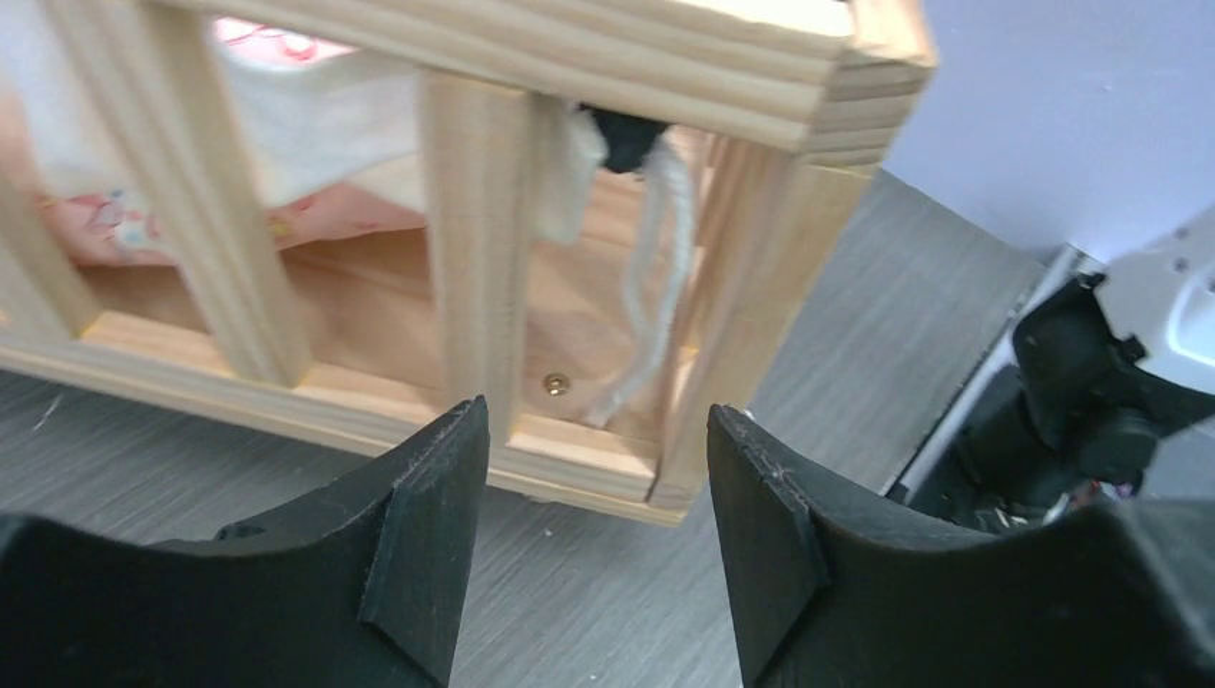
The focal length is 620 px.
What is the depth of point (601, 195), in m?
0.384
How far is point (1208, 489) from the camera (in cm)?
43.5
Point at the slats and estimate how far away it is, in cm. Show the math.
Pixel: (474, 244)
Edges: (431, 259), (528, 261)
Size in the image = √((528 − 431)² + (261 − 259)²) = 97 px
True size ≈ 2.7 cm
Distance = focal length × true size ÷ size in the image = 620 × 2.7 ÷ 97 = 17.3 cm
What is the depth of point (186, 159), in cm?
16.1
